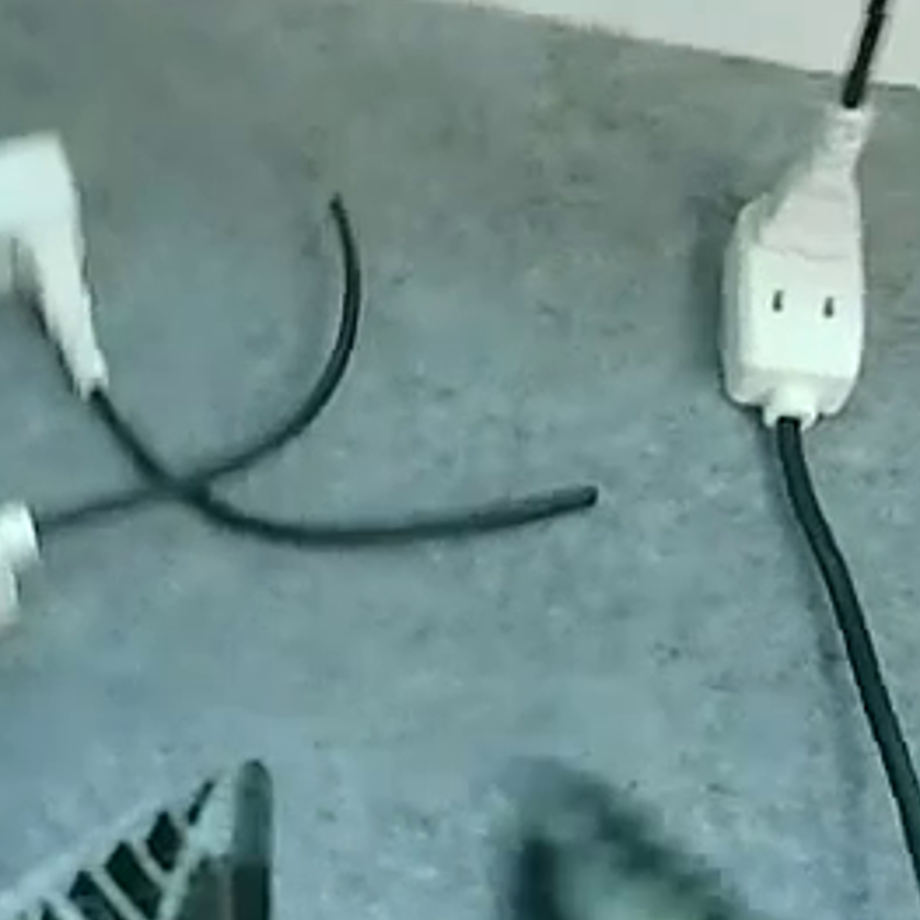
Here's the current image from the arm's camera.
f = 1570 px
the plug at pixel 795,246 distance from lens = 15 inches
